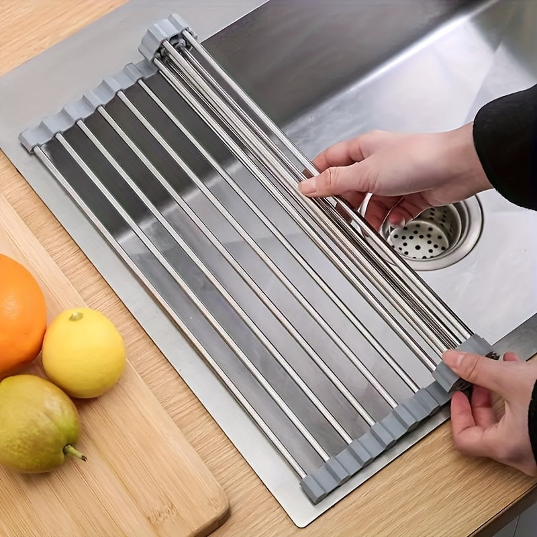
The distance between the lens and the yellow lemon is 87.2 cm.
The yellow lemon measures 6.4 cm across.
